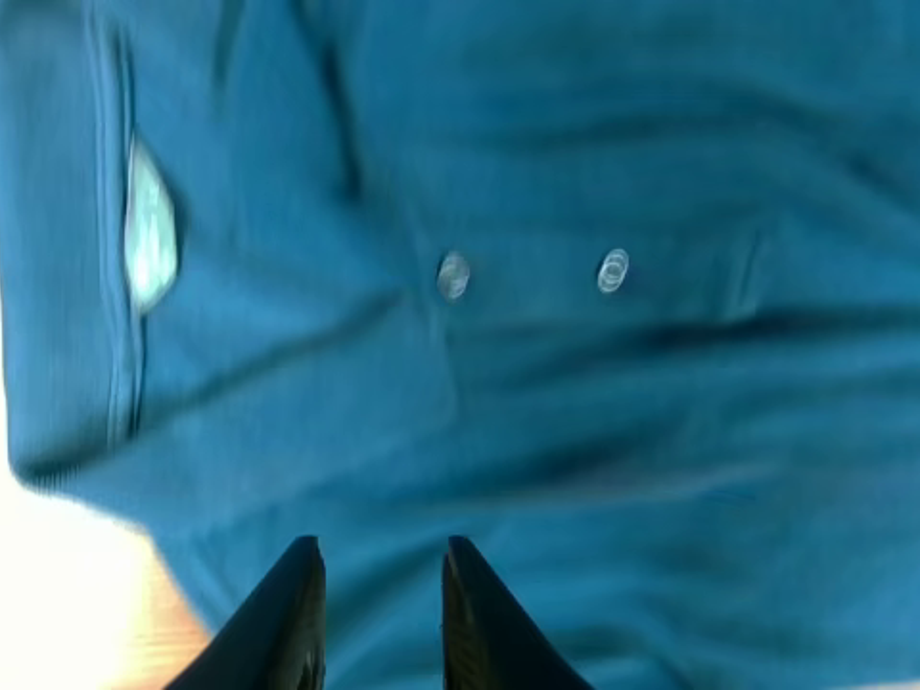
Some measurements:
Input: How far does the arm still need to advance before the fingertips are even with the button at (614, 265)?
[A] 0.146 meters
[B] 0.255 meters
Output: A
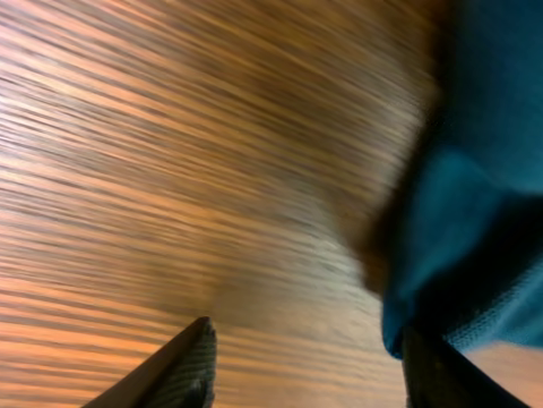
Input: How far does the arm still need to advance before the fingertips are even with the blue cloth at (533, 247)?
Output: 0.006 meters
